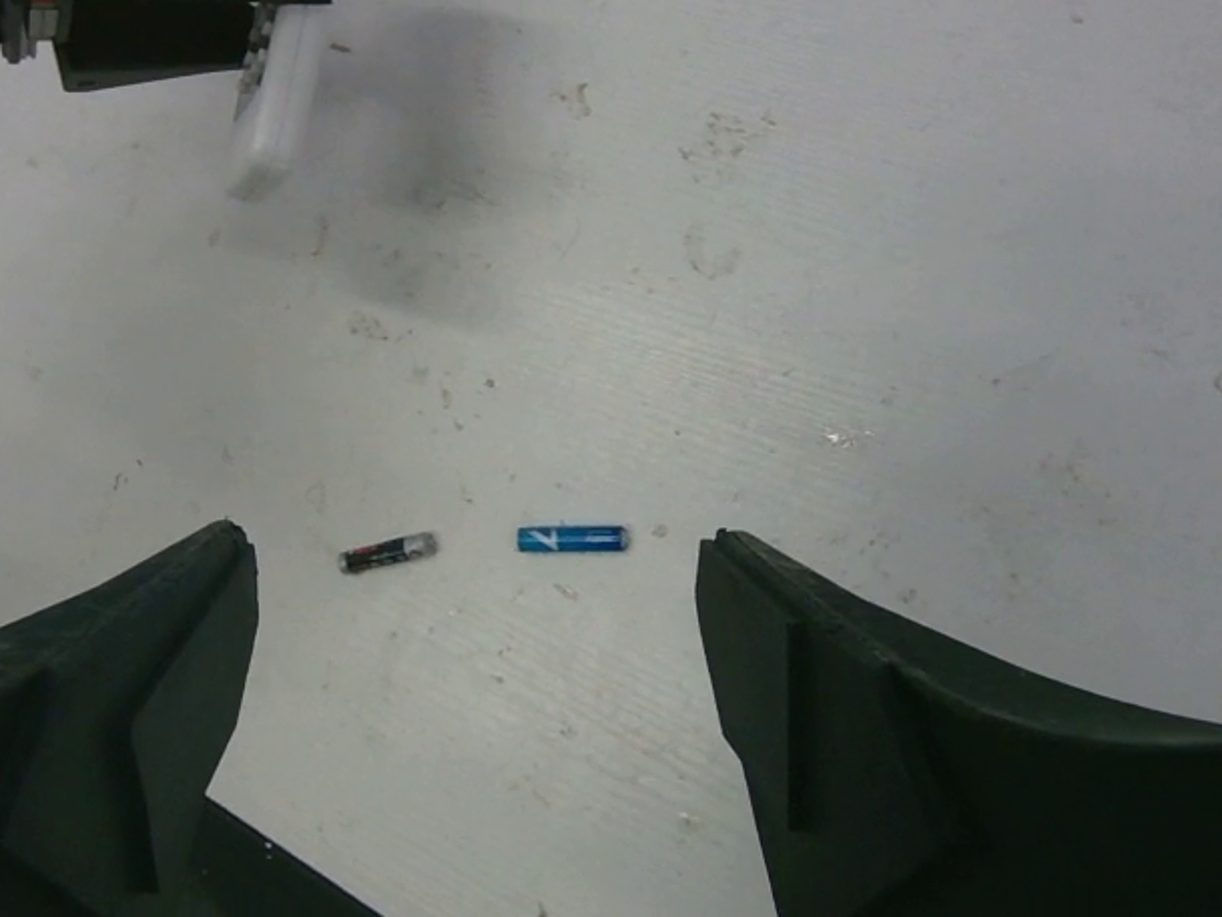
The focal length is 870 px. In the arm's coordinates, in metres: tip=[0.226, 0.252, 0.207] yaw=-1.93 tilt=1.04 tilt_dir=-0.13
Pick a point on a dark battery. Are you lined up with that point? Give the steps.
Dark battery: at (414, 546)
Going straight down, the gripper lands at: (668, 541)
Gap right in the image ≈ -0.105 m
Gap up in the image ≈ -0.003 m
Image right, in the arm's axes = (cos(yaw), sin(yaw)) = (cos(-1.93), sin(-1.93)) = (-0.352, -0.936)
Image up, in the arm's axes = (-sin(yaw), cos(yaw)) = (0.936, -0.352)
Move = gap right × image right + gap up × image up = -0.105 × (-0.352, -0.936) + (-0.003) × (0.936, -0.352) = (0.034, 0.099) m
Target = tip + move = (0.226, 0.252) + (0.034, 0.099) = (0.260, 0.351) m
Distance to move = √(0.034² + 0.099²) = 0.105 m
Lined up (within 0.02 m)? 0.105 ≥ 0.02, so no
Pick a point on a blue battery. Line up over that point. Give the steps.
Blue battery: at (538, 536)
Going straight down, the gripper lands at: (668, 541)
Gap right in the image ≈ -0.051 m
Gap up in the image ≈ 0.001 m
Image right, in the arm's axes = (cos(yaw), sin(yaw)) = (cos(-1.93), sin(-1.93)) = (-0.352, -0.936)
Image up, in the arm's axes = (-sin(yaw), cos(yaw)) = (0.936, -0.352)
Move = gap right × image right + gap up × image up = -0.051 × (-0.352, -0.936) + 0.001 × (0.936, -0.352) = (0.019, 0.047) m
Target = tip + move = (0.226, 0.252) + (0.019, 0.047) = (0.245, 0.299) m
Distance to move = √(0.019² + 0.047²) = 0.051 m
Already lined up (within 0.02 m)? 0.051 ≥ 0.02, so no
